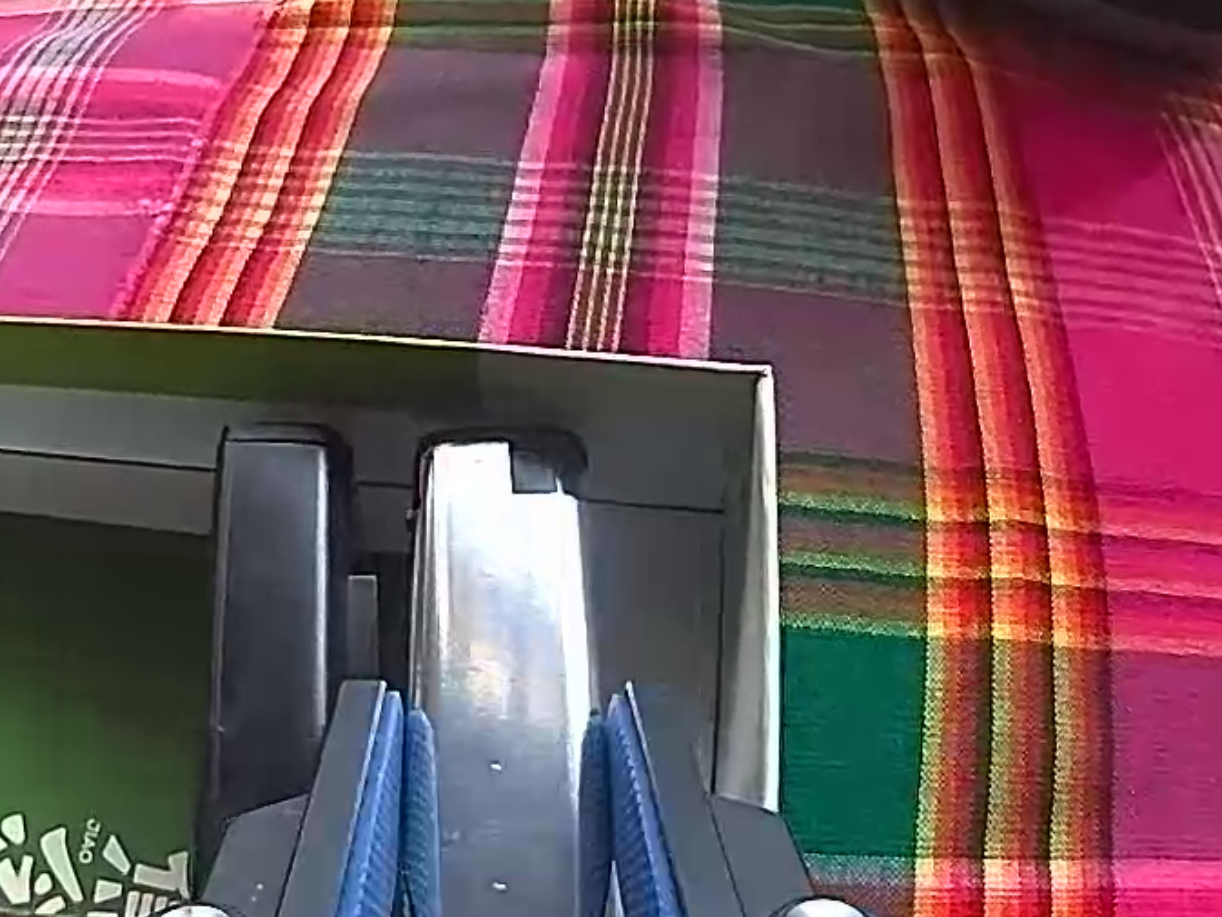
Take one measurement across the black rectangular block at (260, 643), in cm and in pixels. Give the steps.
True size ≈ 1.6 cm
Endpoints: (210, 641), (344, 647)
Size in pixels = √((344 − 210)² + (647 − 641)²) = 134 px
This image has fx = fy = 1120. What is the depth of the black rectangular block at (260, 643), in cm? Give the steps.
Depth = focal length × true size / size in pixels = 1120 × 1.6 / 134 = 13.4 cm
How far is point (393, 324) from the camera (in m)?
0.19
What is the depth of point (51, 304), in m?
0.20
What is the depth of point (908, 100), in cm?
22.2
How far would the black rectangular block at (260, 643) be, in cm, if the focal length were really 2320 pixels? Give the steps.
Depth = focal length × true size / size in pixels = 2320 × 1.6 / 134 = 27.7 cm
